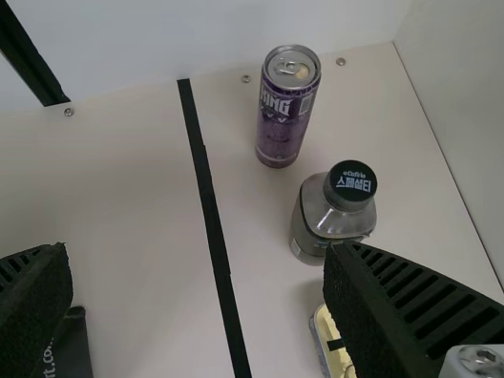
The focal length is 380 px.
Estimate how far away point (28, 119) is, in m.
0.53
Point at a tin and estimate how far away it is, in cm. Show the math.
Location: (292, 67)
Edges: (260, 103), (311, 108)
Size in the image = sqrt((311 - 260)**2 + (108 - 103)**2) = 51 px
True size ~ 5.2 cm
Depth = focal length * true size / size in the image = 380 * 5.2 / 51 = 38.7 cm
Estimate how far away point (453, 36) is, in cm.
42.9
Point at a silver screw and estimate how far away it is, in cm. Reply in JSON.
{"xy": [481, 360], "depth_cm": 5.9}
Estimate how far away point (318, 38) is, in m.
0.52
